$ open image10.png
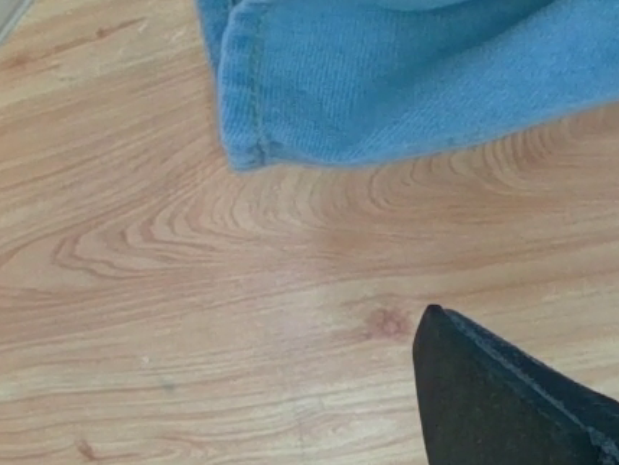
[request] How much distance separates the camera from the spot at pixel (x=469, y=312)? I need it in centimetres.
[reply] 34.8 cm.
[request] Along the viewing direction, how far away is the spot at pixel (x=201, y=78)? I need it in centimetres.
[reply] 36.2 cm.
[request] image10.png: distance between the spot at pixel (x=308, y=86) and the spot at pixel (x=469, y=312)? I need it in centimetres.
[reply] 9.9 cm.
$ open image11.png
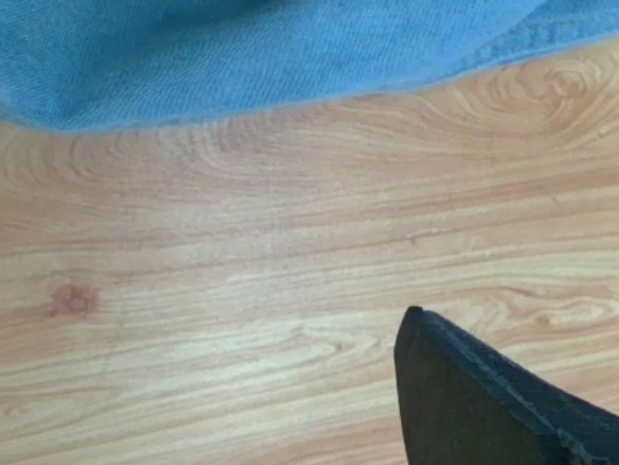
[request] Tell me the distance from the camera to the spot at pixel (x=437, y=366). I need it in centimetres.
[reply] 13.0 cm.
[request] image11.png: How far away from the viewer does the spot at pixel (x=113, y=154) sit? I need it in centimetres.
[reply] 30.8 cm.
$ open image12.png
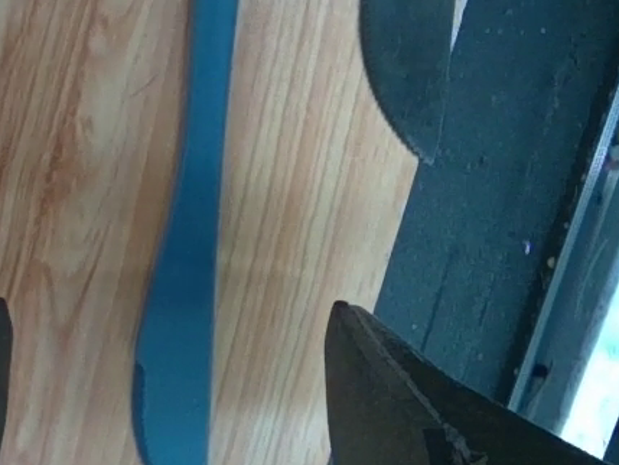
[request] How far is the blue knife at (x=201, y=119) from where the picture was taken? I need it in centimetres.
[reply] 15.4 cm.
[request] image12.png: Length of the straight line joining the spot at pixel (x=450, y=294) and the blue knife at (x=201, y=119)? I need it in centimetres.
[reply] 5.7 cm.
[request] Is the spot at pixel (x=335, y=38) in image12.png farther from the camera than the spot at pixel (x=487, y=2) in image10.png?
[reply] No.
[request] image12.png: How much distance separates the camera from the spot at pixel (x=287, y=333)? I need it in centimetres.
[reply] 16.9 cm.
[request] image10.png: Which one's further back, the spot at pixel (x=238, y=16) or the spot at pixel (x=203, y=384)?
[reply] The spot at pixel (x=203, y=384).
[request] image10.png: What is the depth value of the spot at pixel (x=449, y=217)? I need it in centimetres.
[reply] 34.8 cm.
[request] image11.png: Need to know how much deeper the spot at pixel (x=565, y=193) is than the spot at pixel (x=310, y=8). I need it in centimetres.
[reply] 8.6 cm.
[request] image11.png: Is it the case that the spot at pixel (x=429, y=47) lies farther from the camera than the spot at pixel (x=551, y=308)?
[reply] No.
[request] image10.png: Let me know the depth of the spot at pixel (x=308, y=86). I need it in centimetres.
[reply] 33.6 cm.
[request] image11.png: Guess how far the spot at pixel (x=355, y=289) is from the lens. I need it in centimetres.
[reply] 35.3 cm.
